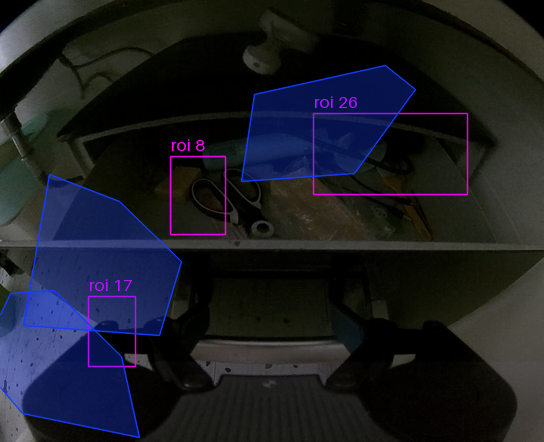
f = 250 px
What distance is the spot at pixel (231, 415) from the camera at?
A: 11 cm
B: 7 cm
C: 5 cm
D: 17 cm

C

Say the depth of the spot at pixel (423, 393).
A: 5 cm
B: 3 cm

A

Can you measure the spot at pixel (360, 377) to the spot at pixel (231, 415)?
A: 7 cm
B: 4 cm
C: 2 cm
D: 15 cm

B

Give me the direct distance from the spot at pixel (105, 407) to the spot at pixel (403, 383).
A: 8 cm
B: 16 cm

A

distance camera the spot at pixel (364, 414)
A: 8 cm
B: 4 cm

B

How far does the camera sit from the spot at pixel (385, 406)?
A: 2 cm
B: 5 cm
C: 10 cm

B

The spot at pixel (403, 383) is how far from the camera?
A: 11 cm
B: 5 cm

B

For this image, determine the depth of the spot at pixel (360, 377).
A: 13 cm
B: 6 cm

B

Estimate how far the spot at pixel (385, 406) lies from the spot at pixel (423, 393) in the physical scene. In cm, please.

1 cm

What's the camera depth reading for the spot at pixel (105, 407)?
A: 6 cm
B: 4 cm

B

